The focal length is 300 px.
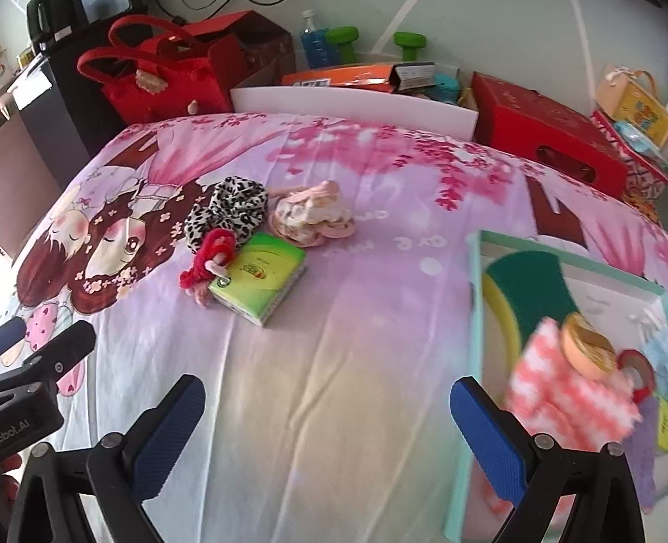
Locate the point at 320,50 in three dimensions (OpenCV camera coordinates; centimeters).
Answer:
(-2.6, -51.1, 54.4)

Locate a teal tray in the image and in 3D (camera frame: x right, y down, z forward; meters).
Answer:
(475, 317), at (0.100, 0.031, 0.192)

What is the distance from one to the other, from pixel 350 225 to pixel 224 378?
0.510ft

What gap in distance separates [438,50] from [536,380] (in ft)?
2.32

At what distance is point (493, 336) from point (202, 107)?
1.859 ft

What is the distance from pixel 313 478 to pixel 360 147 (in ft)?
1.14

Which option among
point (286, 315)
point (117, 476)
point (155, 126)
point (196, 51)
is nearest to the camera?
point (117, 476)

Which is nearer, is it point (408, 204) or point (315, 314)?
point (315, 314)

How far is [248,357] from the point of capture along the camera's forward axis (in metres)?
0.19

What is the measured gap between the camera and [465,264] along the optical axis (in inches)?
9.52

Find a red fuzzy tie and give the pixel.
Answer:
(207,254)

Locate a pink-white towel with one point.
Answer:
[571, 399]

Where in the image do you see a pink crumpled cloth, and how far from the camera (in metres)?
(313, 213), 0.212 metres

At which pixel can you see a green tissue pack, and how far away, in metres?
[260,276], 0.208 metres

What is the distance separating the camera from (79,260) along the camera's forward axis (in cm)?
25.2

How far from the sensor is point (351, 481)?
146mm

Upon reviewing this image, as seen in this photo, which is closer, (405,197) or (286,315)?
(286,315)

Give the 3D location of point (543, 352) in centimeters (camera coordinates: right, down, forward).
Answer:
(12.3, 4.5, 13.8)

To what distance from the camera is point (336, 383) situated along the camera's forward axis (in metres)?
0.18

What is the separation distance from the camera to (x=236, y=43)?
39.9cm

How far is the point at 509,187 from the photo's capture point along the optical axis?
1.018ft

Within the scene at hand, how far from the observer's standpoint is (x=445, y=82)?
1.645ft

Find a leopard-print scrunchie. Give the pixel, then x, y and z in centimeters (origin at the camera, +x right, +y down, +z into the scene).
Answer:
(227, 212), at (-9.4, -5.3, 24.8)
